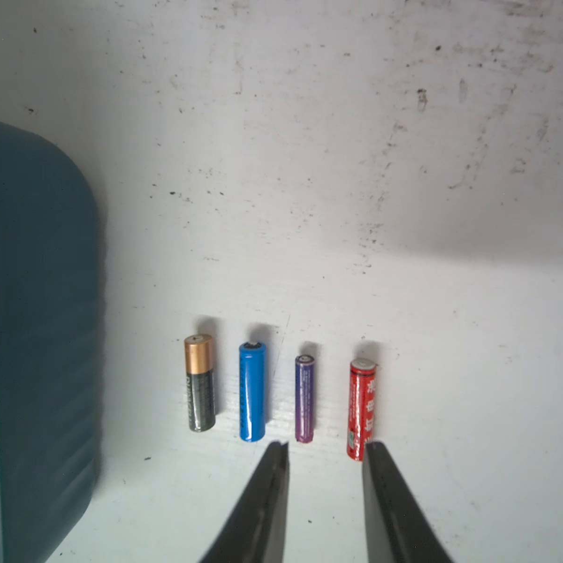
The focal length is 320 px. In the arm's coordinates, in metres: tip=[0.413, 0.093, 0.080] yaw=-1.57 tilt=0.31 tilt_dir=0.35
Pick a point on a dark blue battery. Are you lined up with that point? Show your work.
Dark blue battery: pixel (253, 350)
Spot straight below the gripper: (333, 359)
Gap right in the image ≈ -0.040 m
Gap up in the image ≈ 0.006 m
Image right, in the arm's axes = (cos(yaw), sin(yaw)) = (cos(-1.57), sin(-1.57)) = (0.001, -1.000)
Image up, in the arm's axes = (-sin(yaw), cos(yaw)) = (1.000, 0.001)
Move = gap right × image right + gap up × image up = -0.040 × (0.001, -1.000) + 0.006 × (1.000, 0.001) = (0.006, 0.040) m
Target = tip + move = (0.413, 0.093) + (0.006, 0.040) = (0.419, 0.133) m
Distance to move = √(0.006² + 0.040²) = 0.040 m
Lined up (within 0.02 m)? 0.040 ≥ 0.02, so no
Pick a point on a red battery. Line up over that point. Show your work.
Red battery: pixel (362, 384)
Spot straight below the gripper: (333, 359)
Gap right in the image ≈ 0.014 m
Gap up in the image ≈ -0.006 m
Image right, in the arm's axes = (cos(yaw), sin(yaw)) = (cos(-1.57), sin(-1.57)) = (0.001, -1.000)
Image up, in the arm's axes = (-sin(yaw), cos(yaw)) = (1.000, 0.001)
Move = gap right × image right + gap up × image up = 0.014 × (0.001, -1.000) + (-0.006) × (1.000, 0.001) = (-0.006, -0.014) m
Target = tip + move = (0.413, 0.093) + (-0.006, -0.014) = (0.407, 0.079) m
Distance to move = √((-0.006)² + (-0.014)²) = 0.015 m
Already lined up (within 0.02 m)? 0.015 < 0.02, so yes
